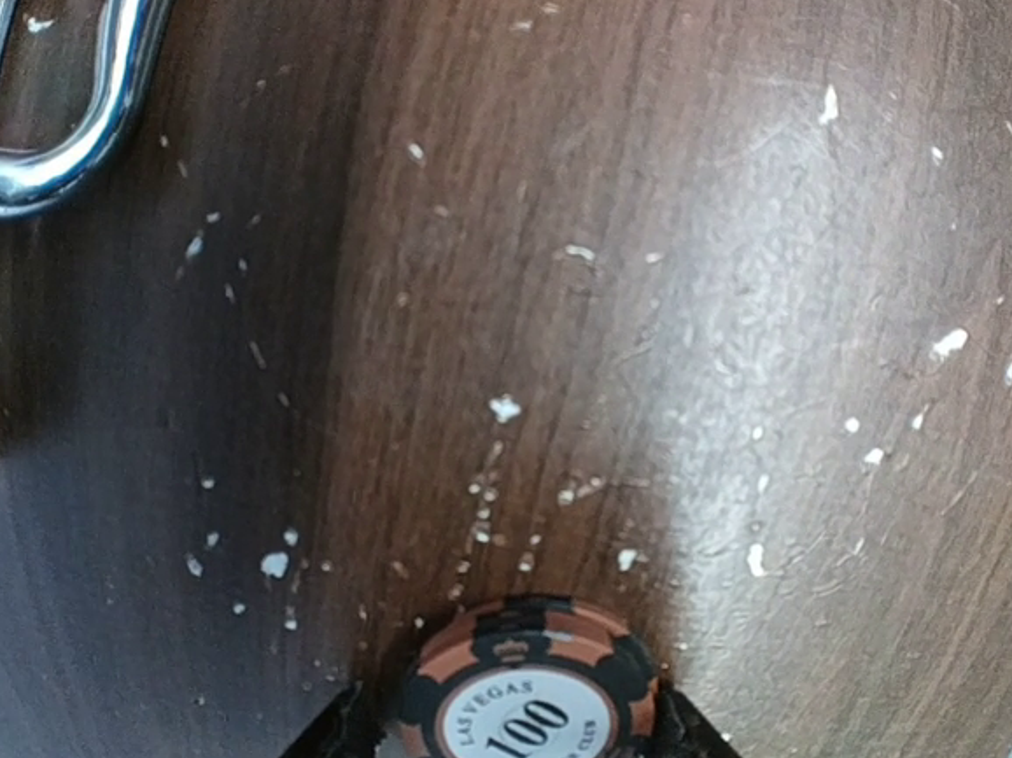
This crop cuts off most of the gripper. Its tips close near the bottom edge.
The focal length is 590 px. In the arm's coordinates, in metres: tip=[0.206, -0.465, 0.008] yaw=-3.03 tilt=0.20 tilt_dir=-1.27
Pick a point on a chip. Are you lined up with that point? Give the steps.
Chip: pixel (527, 701)
Spot straight below the gripper: (512, 722)
Error right in the picture ≈ 0.003 m
Error up in the picture ≈ 0.014 m
Picture right, in the arm's axes = (cos(yaw), sin(yaw)) = (cos(-3.03), sin(-3.03)) = (-0.994, -0.111)
Picture up, in the arm's axes = (-sin(yaw), cos(yaw)) = (0.111, -0.994)
Move = error right · picture right + error up · picture up = 0.003 · (-0.994, -0.111) + 0.014 · (0.111, -0.994) = (-0.001, -0.014) m
New position = tip + move = (0.206, -0.465) + (-0.001, -0.014) = (0.205, -0.479) m
Distance to move = √((-0.001)² + (-0.014)²) = 0.014 m
Lined up (within 0.02 m)? 0.014 < 0.02, so yes
